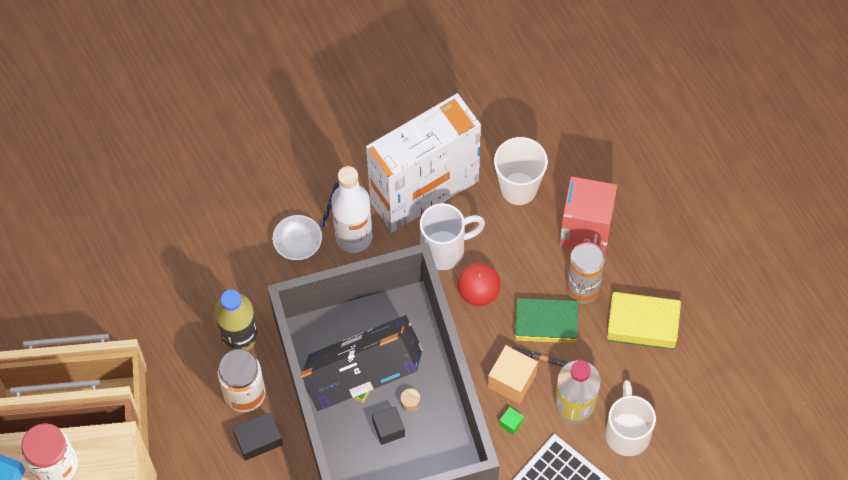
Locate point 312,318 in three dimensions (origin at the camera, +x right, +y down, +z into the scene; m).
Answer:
(-0.178, 0.125, 3.463)

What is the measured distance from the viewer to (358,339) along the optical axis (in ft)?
10.975

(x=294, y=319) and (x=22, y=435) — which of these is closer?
(x=22, y=435)

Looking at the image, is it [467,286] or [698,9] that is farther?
[698,9]

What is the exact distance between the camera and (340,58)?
365.4 centimetres

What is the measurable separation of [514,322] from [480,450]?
0.246 metres

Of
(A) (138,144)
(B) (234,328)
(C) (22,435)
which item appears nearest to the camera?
(C) (22,435)

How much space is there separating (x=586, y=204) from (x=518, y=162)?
0.581 ft

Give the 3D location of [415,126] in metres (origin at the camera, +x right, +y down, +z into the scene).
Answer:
(-0.013, -0.176, 3.368)

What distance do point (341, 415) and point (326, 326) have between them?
15.2 centimetres

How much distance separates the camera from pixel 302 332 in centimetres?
345.3

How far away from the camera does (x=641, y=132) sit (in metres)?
3.593

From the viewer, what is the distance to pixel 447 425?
338.8cm

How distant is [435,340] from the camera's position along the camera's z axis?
344.6 cm

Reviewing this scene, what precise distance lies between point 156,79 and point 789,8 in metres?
1.079

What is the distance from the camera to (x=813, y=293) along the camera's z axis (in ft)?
11.400

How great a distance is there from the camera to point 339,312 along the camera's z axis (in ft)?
11.373

